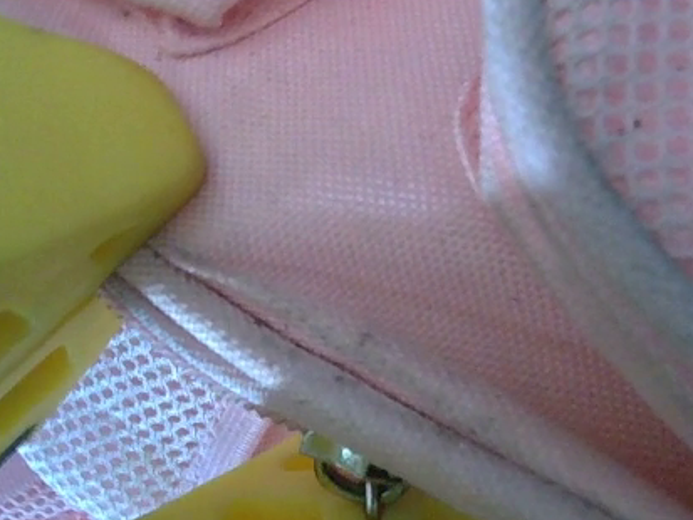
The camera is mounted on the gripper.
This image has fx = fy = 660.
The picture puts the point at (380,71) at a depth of 69 mm.
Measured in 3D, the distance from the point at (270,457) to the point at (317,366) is 24 mm.
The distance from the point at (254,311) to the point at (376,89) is 26 mm.
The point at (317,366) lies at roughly 64 mm from the camera.
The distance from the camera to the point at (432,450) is 61 mm.
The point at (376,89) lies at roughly 68 mm from the camera.
